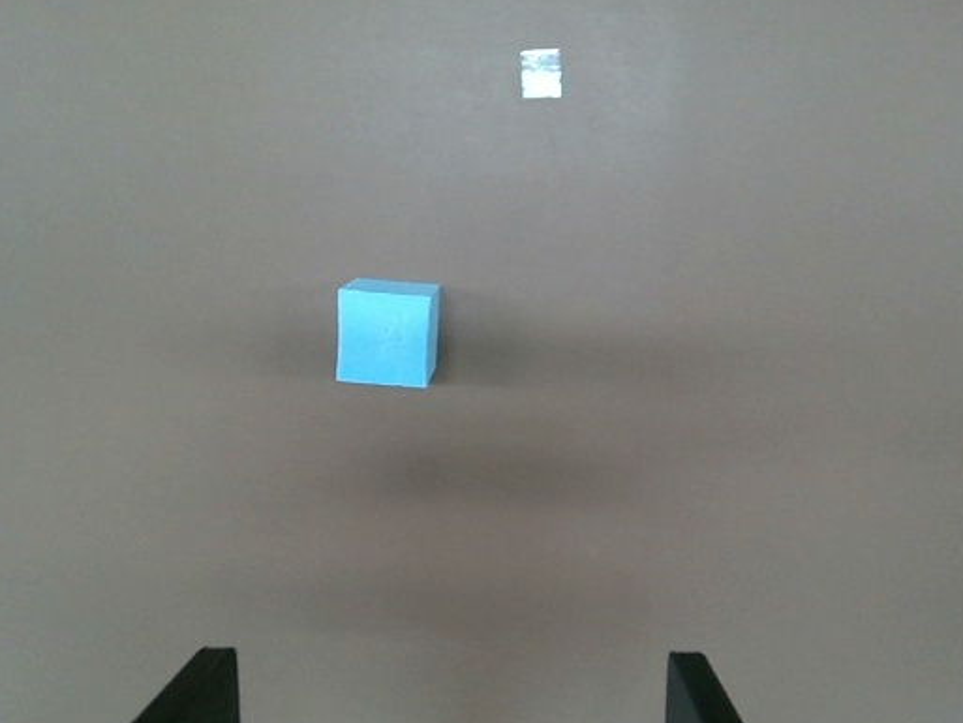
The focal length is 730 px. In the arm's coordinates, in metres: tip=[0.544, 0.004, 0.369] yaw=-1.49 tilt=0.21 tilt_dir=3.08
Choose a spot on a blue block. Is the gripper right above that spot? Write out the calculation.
Blue block: at (385, 316)
Spot straight below the gripper: (501, 325)
Offset right in the picture ≈ -0.073 m
Offset up in the picture ≈ 0.019 m
Picture right, in the arm's axes = (cos(yaw), sin(yaw)) = (cos(-1.49), sin(-1.49)) = (0.081, -0.997)
Picture up, in the arm's axes = (-sin(yaw), cos(yaw)) = (0.997, 0.081)
Move = offset right × picture right + offset up × picture up = -0.073 × (0.081, -0.997) + 0.019 × (0.997, 0.081) = (0.013, 0.074) m
Goal = tip + move = (0.544, 0.004) + (0.013, 0.074) = (0.557, 0.078) m
Distance to move = √(0.013² + 0.074²) = 0.075 m
Lined up (within 0.02 m)? 0.075 ≥ 0.02, so no
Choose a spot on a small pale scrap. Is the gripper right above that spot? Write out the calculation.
Small pale scrap: at (539, 62)
Spot straight below the gripper: (501, 325)
Offset right in the picture ≈ 0.029 m
Offset up in the picture ≈ 0.174 m
Picture right, in the arm's axes = (cos(yaw), sin(yaw)) = (cos(-1.49), sin(-1.49)) = (0.081, -0.997)
Picture up, in the arm's axes = (-sin(yaw), cos(yaw)) = (0.997, 0.081)
Move = offset right × picture right + offset up × picture up = 0.029 × (0.081, -0.997) + 0.174 × (0.997, 0.081) = (0.176, -0.015) m
Goal = tip + move = (0.544, 0.004) + (0.176, -0.015) = (0.720, -0.011) m
Distance to move = √(0.176² + (-0.015)²) = 0.177 m
Lined up (within 0.02 m)? 0.177 ≥ 0.02, so no
